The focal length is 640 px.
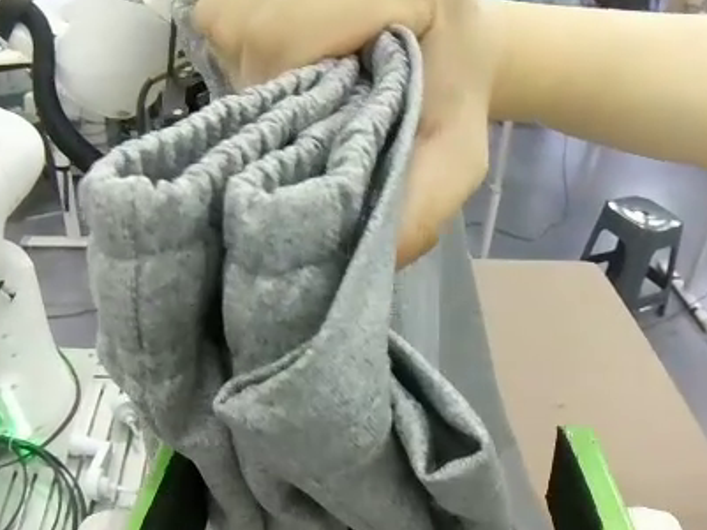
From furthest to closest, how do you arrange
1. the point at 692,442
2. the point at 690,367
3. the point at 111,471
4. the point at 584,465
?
1. the point at 690,367
2. the point at 111,471
3. the point at 692,442
4. the point at 584,465

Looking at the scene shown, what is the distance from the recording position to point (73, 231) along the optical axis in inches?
110.64

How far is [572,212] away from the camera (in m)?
3.109

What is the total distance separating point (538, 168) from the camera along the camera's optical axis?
354.3 centimetres

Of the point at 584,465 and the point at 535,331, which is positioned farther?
the point at 535,331

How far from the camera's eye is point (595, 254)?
8.395ft

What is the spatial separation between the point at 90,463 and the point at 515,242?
2.352 m

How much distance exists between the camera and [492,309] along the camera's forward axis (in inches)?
33.28

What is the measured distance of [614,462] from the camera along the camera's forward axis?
2.028ft

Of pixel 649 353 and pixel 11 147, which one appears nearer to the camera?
pixel 11 147

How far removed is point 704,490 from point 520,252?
2.195m

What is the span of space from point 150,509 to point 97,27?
0.428 meters

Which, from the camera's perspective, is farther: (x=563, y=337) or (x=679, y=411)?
(x=563, y=337)

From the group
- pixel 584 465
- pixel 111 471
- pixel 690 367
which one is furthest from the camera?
pixel 690 367

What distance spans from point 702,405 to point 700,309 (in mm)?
595

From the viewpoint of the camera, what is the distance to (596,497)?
11.0 centimetres

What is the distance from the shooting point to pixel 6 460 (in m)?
0.721

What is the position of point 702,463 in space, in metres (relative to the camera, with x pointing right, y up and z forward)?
(0.385, -0.222, 0.610)

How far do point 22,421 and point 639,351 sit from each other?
2.660 ft

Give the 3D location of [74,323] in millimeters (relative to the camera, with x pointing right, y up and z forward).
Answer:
(-1089, -226, 2328)

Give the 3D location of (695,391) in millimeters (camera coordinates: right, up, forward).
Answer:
(1191, -446, 1981)

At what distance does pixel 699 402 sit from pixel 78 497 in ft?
6.449

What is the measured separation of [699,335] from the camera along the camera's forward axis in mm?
2260
